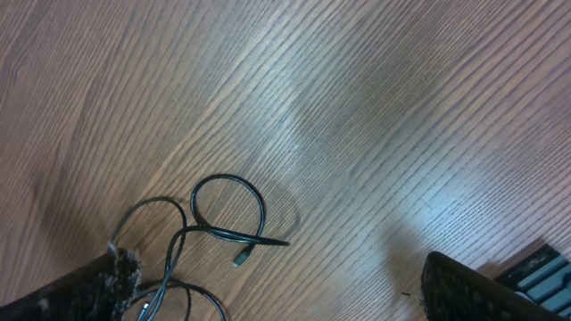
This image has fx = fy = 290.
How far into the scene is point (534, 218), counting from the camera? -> 29.7 centimetres
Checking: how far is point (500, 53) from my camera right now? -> 26.5 centimetres
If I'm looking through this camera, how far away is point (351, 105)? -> 29.6 centimetres
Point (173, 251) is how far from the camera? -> 37.4 centimetres
